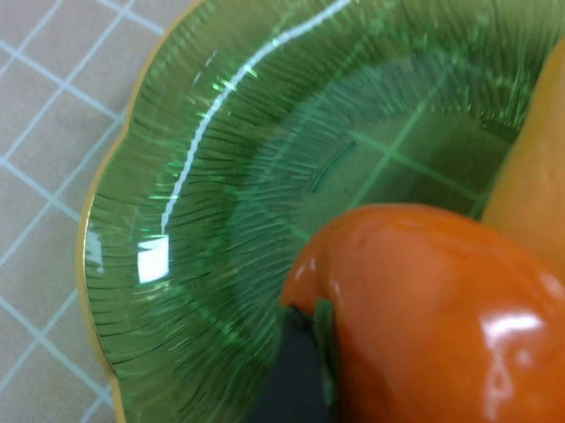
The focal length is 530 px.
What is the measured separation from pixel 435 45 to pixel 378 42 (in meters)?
0.02

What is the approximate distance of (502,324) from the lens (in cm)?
9.8

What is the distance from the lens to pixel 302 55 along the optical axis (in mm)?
231

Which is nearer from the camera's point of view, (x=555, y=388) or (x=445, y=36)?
(x=555, y=388)

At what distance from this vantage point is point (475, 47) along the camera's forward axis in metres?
0.22

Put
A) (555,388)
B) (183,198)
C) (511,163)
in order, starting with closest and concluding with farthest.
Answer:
(555,388), (511,163), (183,198)

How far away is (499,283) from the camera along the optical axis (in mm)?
104

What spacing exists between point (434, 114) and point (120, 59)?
156 mm

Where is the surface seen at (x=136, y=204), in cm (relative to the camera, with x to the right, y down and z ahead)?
(-5.6, -0.3, 20.0)

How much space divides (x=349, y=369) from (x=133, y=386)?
0.290 feet

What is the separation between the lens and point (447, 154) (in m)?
0.21

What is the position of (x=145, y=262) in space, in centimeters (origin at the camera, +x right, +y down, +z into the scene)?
(-5.0, 1.9, 19.2)

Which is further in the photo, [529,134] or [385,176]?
[385,176]

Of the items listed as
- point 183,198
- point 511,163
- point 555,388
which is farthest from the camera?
point 183,198

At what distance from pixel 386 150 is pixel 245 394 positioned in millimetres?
109

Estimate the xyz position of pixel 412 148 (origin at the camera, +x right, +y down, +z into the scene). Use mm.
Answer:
(51, -25, 213)

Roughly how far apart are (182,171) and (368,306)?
12.8 cm

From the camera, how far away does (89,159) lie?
247 mm

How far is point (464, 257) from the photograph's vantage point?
4.24 inches

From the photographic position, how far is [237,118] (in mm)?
227

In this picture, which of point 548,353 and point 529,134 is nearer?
point 548,353

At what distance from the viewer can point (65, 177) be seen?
0.25m
